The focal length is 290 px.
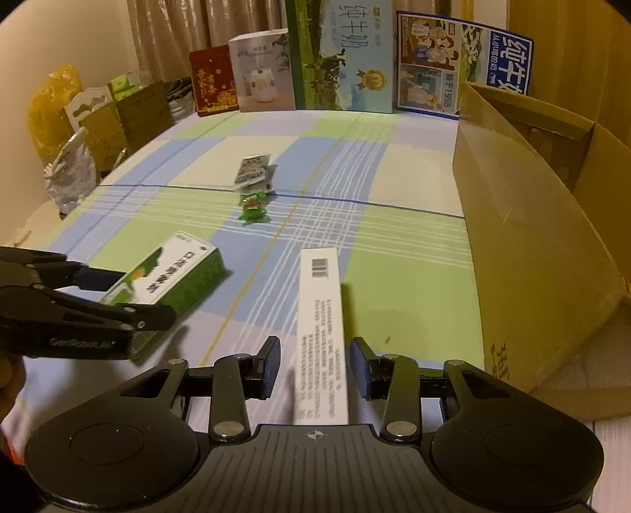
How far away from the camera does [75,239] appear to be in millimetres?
325

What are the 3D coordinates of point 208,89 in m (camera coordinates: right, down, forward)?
(-0.249, -0.430, 0.561)

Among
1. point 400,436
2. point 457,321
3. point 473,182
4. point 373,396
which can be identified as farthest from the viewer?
point 473,182

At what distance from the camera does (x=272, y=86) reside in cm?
53.4

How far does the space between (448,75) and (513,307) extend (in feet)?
1.754

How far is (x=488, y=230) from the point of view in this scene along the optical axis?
8.00 inches

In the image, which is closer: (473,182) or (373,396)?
(373,396)

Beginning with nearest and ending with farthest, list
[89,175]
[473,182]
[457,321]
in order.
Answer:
1. [457,321]
2. [473,182]
3. [89,175]

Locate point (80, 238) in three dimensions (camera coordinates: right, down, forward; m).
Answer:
(-0.335, -0.049, 0.324)

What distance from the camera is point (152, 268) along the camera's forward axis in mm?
221

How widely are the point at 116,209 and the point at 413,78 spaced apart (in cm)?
59.4

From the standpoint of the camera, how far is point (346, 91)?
51.3cm

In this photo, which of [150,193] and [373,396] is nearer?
[373,396]

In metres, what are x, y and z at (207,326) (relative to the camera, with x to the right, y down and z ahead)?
(-0.083, 0.041, 0.217)

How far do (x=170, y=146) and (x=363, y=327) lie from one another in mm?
526

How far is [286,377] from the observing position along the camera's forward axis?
0.607ft

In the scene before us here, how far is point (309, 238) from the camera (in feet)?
0.923

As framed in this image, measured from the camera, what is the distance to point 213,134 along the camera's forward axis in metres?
0.515

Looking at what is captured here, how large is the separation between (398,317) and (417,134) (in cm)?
37.9

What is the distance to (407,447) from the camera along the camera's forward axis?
0.051 m

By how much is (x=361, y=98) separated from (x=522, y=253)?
511 millimetres

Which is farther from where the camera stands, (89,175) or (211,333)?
(89,175)

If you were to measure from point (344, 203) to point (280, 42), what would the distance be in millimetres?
419
